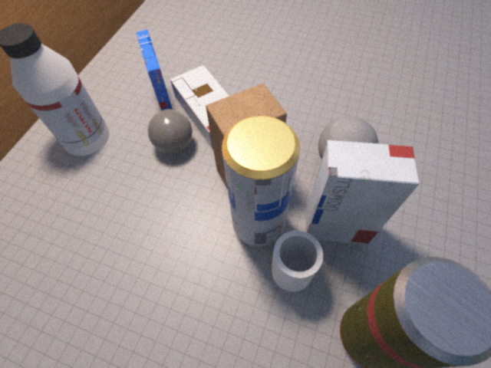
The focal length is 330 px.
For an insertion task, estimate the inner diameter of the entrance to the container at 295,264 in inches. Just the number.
1.2
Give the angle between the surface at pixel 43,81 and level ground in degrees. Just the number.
62
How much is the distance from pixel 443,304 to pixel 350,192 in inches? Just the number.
3.7
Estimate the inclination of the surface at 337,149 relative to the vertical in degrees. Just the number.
90
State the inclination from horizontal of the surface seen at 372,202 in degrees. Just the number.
90
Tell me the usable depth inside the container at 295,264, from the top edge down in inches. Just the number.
1.9
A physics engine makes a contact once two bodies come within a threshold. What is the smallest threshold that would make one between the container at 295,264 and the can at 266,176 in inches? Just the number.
0.5
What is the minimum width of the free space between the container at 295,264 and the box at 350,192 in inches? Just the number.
0.6
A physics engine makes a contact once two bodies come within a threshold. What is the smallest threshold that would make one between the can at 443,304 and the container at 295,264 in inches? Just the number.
1.5
